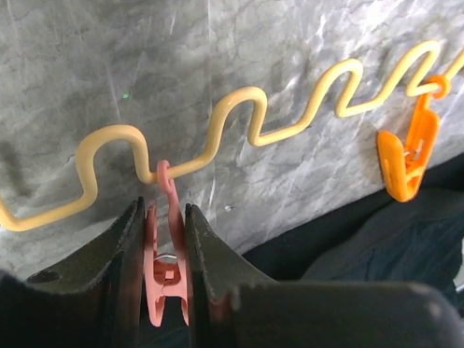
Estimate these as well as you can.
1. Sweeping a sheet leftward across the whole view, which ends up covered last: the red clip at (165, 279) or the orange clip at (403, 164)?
the red clip
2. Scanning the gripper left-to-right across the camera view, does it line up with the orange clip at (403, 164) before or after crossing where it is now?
after
